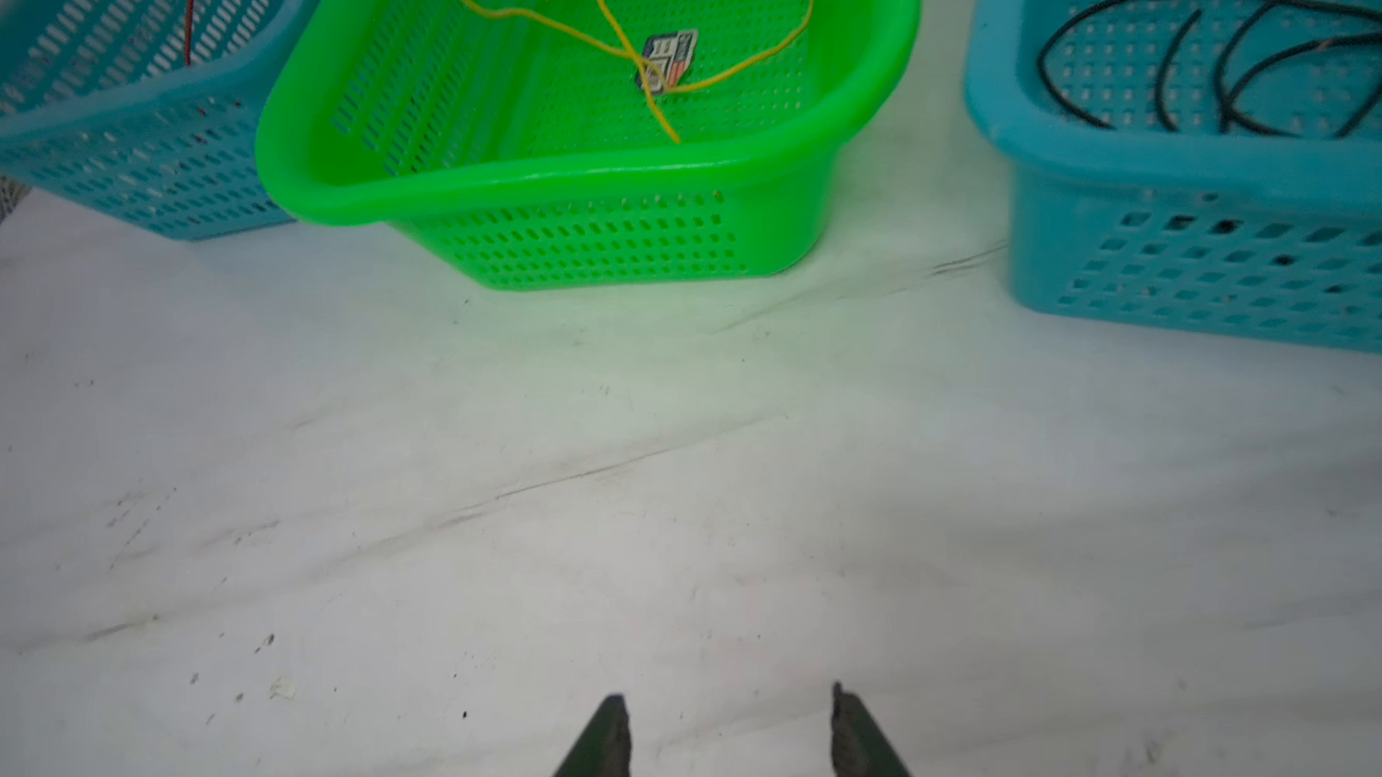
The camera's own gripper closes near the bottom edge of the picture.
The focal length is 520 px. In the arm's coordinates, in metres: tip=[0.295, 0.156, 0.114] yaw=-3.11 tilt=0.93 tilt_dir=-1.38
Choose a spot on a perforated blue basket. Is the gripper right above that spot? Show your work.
Perforated blue basket: pixel (1318, 240)
Where the gripper would land: (790, 722)
Error right in the picture ≈ 0.157 m
Error up in the picture ≈ 0.114 m
Picture right, in the arm's axes = (cos(yaw), sin(yaw)) = (cos(-3.11), sin(-3.11)) = (-1.000, -0.032)
Picture up, in the arm's axes = (-sin(yaw), cos(yaw)) = (0.032, -1.000)
Move = error right × picture right + error up × picture up = 0.157 × (-1.000, -0.032) + 0.114 × (0.032, -1.000) = (-0.153, -0.119) m
New position = tip + move = (0.295, 0.156) + (-0.153, -0.119) = (0.142, 0.037) m
Distance to move = √((-0.153)² + (-0.119)²) = 0.194 m
Lined up (within 0.02 m)? 0.194 ≥ 0.02, so no
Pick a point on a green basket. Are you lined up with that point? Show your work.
Green basket: pixel (463, 127)
Where the gripper would land: (790, 722)
Error right in the picture ≈ -0.171 m
Error up in the picture ≈ 0.280 m
Picture right, in the arm's axes = (cos(yaw), sin(yaw)) = (cos(-3.11), sin(-3.11)) = (-1.000, -0.032)
Picture up, in the arm's axes = (-sin(yaw), cos(yaw)) = (0.032, -1.000)
Move = error right × picture right + error up × picture up = -0.171 × (-1.000, -0.032) + 0.280 × (0.032, -1.000) = (0.180, -0.275) m
New position = tip + move = (0.295, 0.156) + (0.180, -0.275) = (0.475, -0.119) m
Distance to move = √(0.180² + (-0.275)²) = 0.329 m
Lined up (within 0.02 m)? 0.329 ≥ 0.02, so no
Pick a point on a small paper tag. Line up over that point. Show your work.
Small paper tag: pixel (671, 50)
Where the gripper would land: (790, 722)
Error right in the picture ≈ -0.060 m
Error up in the picture ≈ 0.350 m
Picture right, in the arm's axes = (cos(yaw), sin(yaw)) = (cos(-3.11), sin(-3.11)) = (-1.000, -0.032)
Picture up, in the arm's axes = (-sin(yaw), cos(yaw)) = (0.032, -1.000)
Move = error right × picture right + error up × picture up = -0.060 × (-1.000, -0.032) + 0.350 × (0.032, -1.000) = (0.071, -0.348) m
New position = tip + move = (0.295, 0.156) + (0.071, -0.348) = (0.366, -0.192) m
Distance to move = √(0.071² + (-0.348)²) = 0.355 m
Lined up before moving (within 0.02 m)? 0.355 ≥ 0.02, so no
